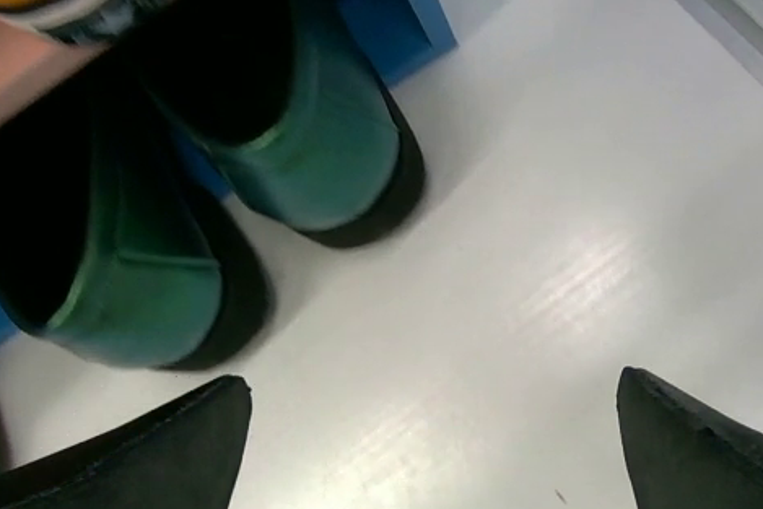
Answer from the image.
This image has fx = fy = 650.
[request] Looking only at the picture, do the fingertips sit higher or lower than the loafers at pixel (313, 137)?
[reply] lower
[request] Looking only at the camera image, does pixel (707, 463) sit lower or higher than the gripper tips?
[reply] lower
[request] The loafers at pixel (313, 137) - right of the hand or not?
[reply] no
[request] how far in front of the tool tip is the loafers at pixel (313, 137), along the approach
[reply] 108 mm
